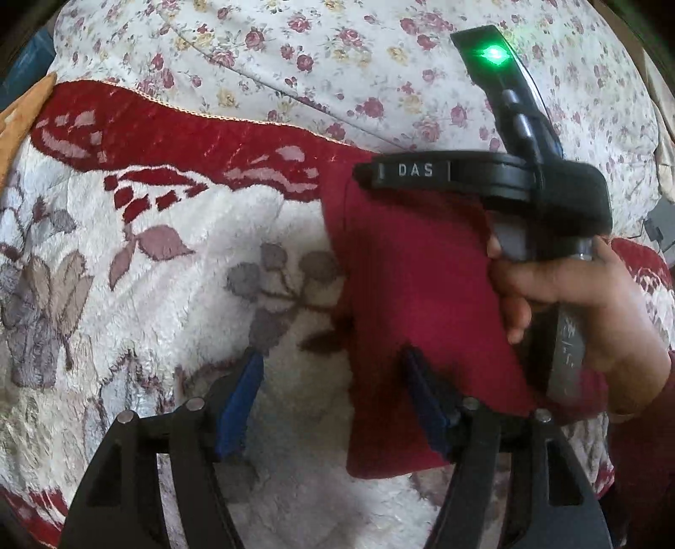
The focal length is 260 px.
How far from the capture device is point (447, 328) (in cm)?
12.5

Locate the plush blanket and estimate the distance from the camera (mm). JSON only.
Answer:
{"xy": [147, 295], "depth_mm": 136}

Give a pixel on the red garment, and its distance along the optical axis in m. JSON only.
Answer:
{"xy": [422, 304], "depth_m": 0.129}

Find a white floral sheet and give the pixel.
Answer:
(337, 50)

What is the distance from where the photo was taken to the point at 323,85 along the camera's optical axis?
23.0 cm

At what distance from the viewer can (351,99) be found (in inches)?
9.55

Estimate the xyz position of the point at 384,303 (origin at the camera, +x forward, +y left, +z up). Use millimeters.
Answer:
(130, -26, -10)

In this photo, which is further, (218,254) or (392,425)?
(218,254)

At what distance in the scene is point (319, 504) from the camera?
0.094 m

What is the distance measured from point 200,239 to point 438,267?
0.514ft

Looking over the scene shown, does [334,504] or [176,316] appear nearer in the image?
[334,504]

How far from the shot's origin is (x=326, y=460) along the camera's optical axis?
0.106 meters

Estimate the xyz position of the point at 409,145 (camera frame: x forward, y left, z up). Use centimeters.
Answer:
(28.1, -9.4, 17.1)

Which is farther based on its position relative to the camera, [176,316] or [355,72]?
[355,72]

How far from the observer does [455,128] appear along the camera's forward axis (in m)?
0.261

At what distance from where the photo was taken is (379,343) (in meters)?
0.124

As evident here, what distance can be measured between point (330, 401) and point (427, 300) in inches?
2.86

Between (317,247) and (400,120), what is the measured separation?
8.36 inches

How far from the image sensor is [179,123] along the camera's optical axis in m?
0.215

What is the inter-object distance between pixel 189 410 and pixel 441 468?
13.2 cm
